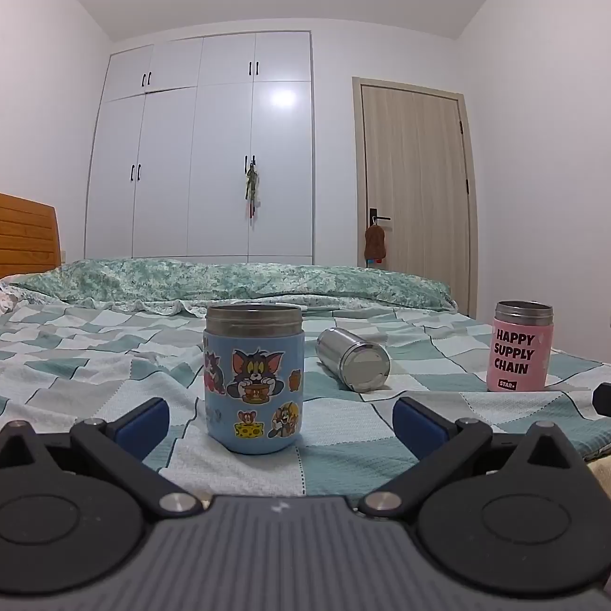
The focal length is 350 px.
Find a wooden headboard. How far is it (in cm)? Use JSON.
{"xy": [7, 240], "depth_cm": 142.0}
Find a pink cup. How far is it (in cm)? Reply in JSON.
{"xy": [522, 329], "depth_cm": 32.9}
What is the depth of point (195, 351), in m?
0.558
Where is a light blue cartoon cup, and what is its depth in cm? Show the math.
Location: (253, 372)
Edges: (204, 379), (303, 379)
Size in pixels = 303 - 204 = 99 px
True size ≈ 7.7 cm
Depth = focal length × true size / size in pixels = 350 × 7.7 / 99 = 27.2 cm
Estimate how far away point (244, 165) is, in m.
2.286
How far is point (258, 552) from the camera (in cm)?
4.7
